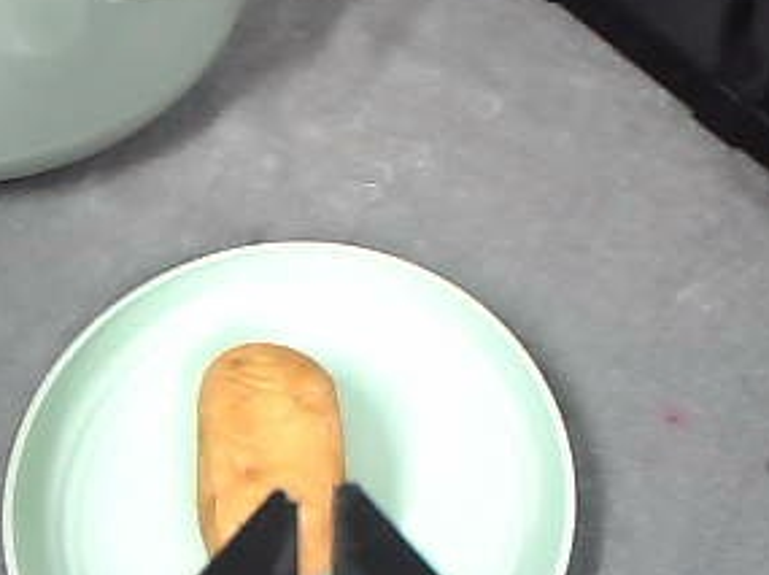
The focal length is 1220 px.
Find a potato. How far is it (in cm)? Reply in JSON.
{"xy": [268, 400], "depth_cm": 41.5}
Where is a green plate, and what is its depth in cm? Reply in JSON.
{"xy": [454, 430], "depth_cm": 45.7}
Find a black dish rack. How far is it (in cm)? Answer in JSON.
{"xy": [740, 36], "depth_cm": 51.6}
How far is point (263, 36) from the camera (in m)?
0.591
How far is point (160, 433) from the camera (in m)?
0.463
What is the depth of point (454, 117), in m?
0.555
